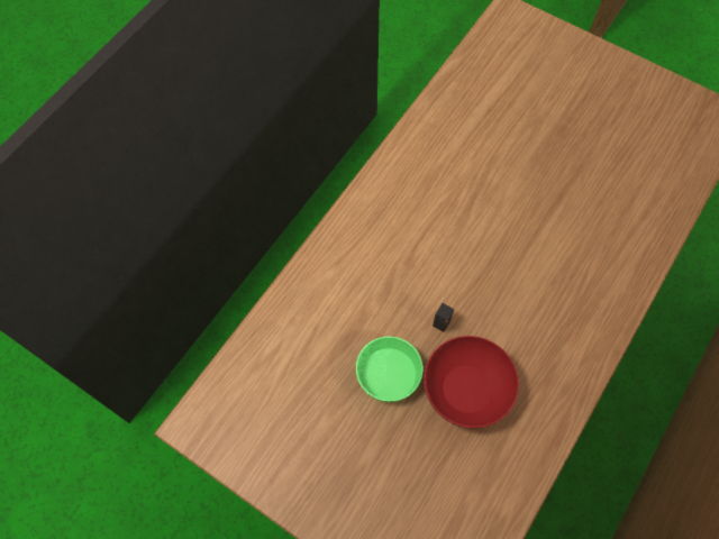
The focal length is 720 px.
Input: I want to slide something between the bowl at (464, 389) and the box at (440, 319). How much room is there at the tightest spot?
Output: ~1.0 inches
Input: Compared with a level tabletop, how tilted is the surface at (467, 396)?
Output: ~0°
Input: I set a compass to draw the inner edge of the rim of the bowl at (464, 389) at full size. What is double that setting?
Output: ~5.1 inches
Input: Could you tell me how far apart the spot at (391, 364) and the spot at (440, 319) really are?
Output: ~3.9 inches
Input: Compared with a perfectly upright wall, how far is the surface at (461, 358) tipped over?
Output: ~50°
